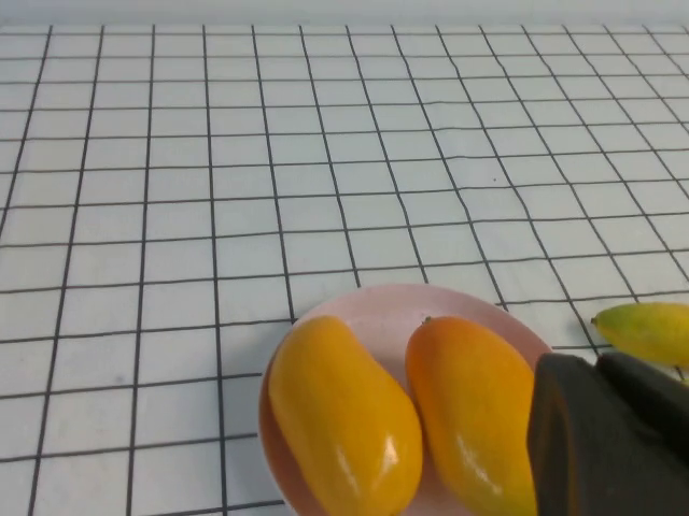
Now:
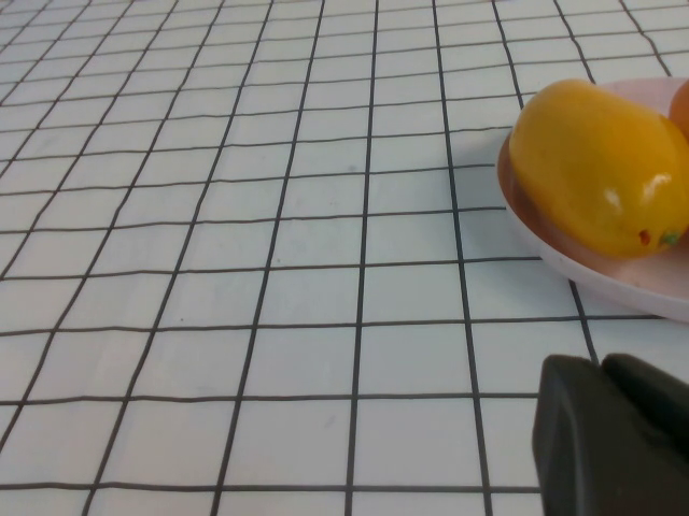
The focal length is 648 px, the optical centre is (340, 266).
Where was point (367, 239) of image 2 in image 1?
[134, 482]
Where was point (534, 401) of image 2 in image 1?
out of view
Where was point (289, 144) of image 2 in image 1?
[50, 341]
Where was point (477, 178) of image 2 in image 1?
[245, 396]
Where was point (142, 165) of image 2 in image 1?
out of view
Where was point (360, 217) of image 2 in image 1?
[126, 451]
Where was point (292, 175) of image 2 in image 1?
[54, 390]
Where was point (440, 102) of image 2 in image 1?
[213, 282]
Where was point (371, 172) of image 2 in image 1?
[140, 384]
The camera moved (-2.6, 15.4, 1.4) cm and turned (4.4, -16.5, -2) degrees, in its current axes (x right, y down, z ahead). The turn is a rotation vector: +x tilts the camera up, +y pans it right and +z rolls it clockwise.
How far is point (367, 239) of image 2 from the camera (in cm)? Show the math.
In image 1: (134, 482)
Lens distortion: small
Corrected for the turn = (134, 482) rotated by (-4.4, 16.5, 2) degrees = (316, 523)
Disparity in y = 523 − 239 = 284 px
Pixels from centre = 523 − 266 = 257 px
Depth = (focal length × move down − pixels from centre × move ahead) / disparity = (648 × 15.4 − 257 × 1.4) / 284 = (9979.2 − 359.8) / 284 = 9619.4 / 284 = 33.9 cm
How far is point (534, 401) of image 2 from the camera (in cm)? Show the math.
In image 1: out of view, so can't triangulate
Depth ≈ 25.1 cm
